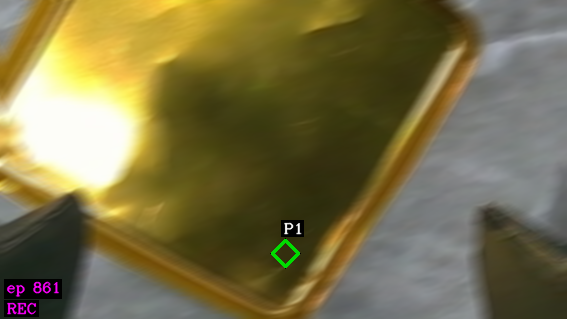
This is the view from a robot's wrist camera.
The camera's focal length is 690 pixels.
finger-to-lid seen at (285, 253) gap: 19 cm
